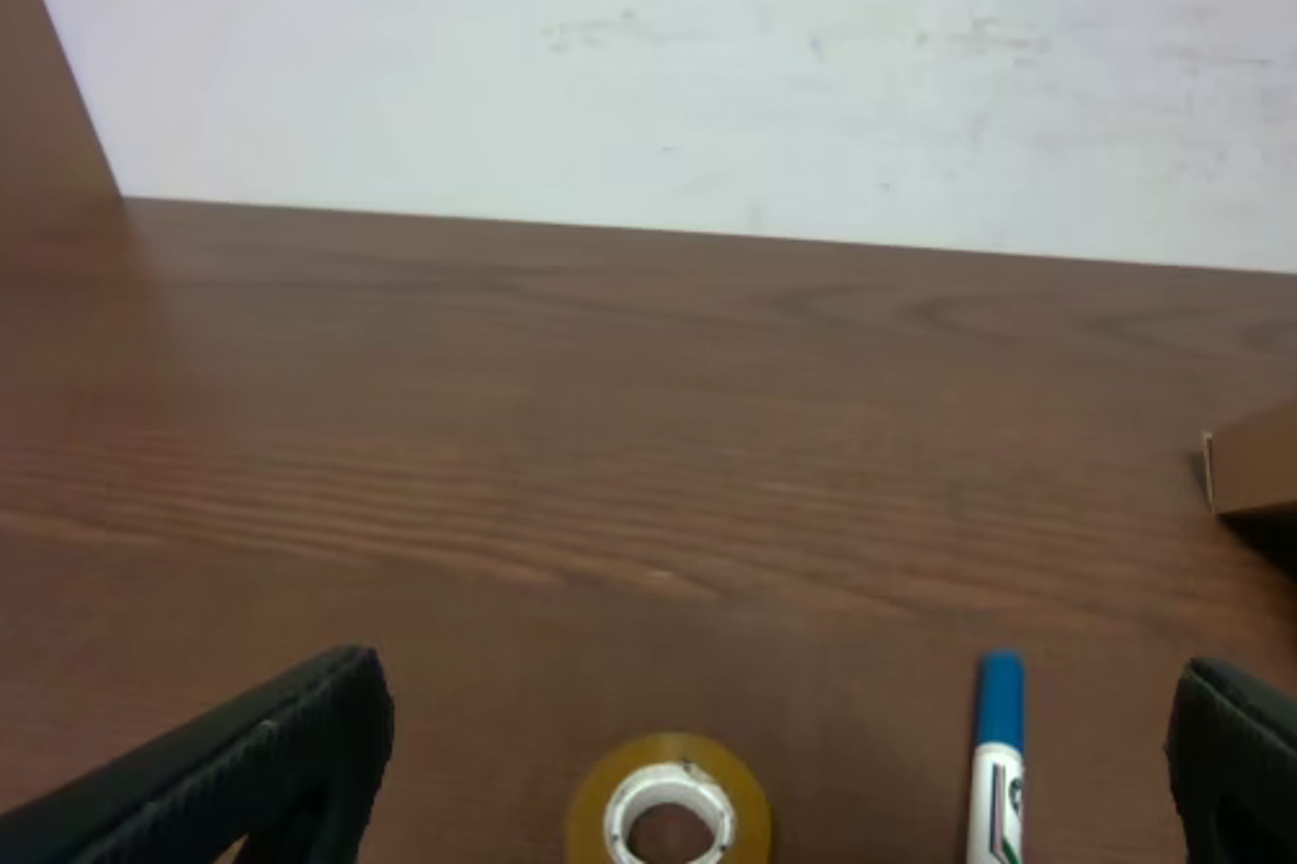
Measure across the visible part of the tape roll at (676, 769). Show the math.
Actual size ≈ 5.3 cm
Edge pixels: (573, 798), (764, 798)
Size in the image = 764 − 573 = 191 px
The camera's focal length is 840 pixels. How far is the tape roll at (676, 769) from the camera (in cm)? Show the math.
Depth = focal length × actual size ÷ size in the image = 840 × 5.3 ÷ 191 = 23.3 cm
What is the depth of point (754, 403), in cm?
43.1
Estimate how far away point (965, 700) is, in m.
0.283
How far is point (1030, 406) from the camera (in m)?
0.435
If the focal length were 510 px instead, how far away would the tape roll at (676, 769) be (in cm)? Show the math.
Depth = focal length × actual size ÷ size in the image = 510 × 5.3 ÷ 191 = 14.2 cm
